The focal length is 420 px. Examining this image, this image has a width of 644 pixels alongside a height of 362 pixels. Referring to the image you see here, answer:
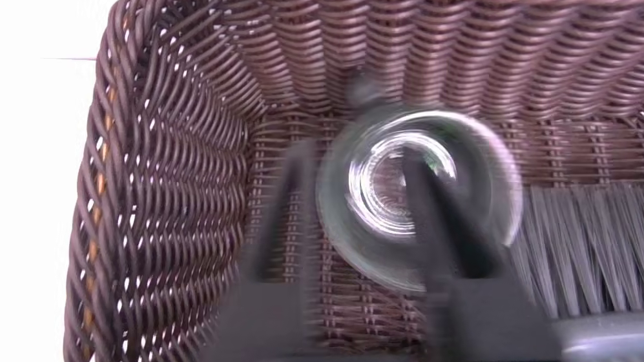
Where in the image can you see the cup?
(475,171)

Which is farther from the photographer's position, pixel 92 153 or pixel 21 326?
pixel 21 326

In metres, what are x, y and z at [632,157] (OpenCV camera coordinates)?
(0.170, -0.013, 0.225)

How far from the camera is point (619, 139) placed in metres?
0.228

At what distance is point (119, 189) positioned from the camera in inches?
5.99

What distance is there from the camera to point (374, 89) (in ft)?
0.709

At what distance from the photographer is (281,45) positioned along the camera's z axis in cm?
18.6

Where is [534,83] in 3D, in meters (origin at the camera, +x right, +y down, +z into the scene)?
(0.106, -0.049, 0.205)

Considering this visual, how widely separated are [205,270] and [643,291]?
0.193 m

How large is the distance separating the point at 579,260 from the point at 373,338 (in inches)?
4.16

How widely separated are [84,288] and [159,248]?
0.110ft

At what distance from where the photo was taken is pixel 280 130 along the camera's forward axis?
0.241m

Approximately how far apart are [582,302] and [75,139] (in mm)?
304

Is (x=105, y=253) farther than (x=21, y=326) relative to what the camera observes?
No

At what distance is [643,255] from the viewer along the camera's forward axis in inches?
6.81

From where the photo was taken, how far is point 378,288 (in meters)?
0.222

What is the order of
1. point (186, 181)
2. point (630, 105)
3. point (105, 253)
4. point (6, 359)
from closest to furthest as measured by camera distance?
point (105, 253) < point (186, 181) < point (630, 105) < point (6, 359)

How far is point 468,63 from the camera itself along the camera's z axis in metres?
0.190
